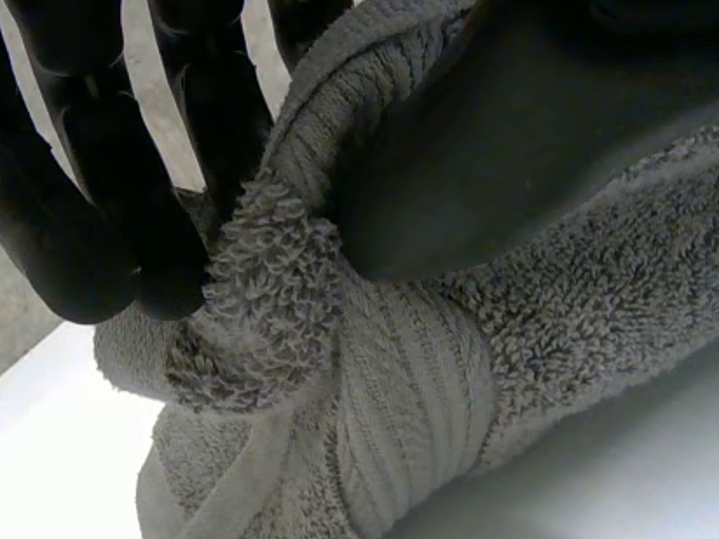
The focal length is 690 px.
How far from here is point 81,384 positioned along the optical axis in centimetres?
48.8

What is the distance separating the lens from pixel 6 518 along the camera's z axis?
1.249 ft

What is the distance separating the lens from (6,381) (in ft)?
1.915

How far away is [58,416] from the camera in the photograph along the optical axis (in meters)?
0.463

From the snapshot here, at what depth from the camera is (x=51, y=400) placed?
49.3cm

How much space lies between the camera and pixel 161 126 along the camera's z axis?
67.7cm
